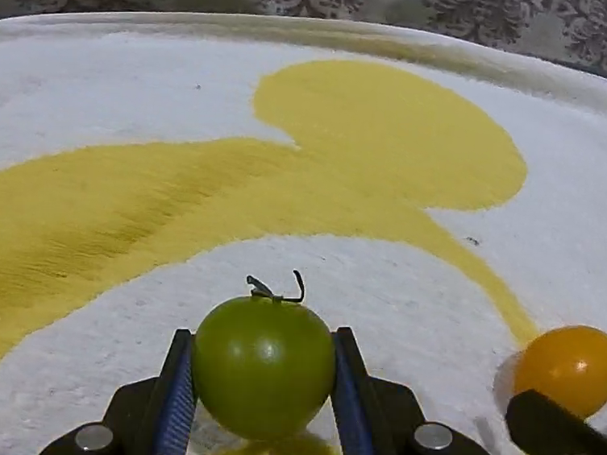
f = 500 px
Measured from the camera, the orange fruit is five inches away.
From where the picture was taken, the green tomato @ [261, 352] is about four inches away.
